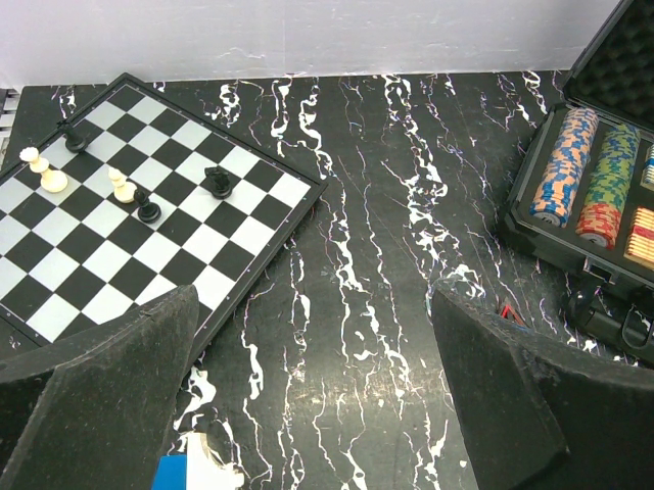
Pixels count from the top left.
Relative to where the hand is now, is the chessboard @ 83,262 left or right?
I'd say left.
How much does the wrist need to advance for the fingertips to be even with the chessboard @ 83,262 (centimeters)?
16.7 cm along the approach axis.
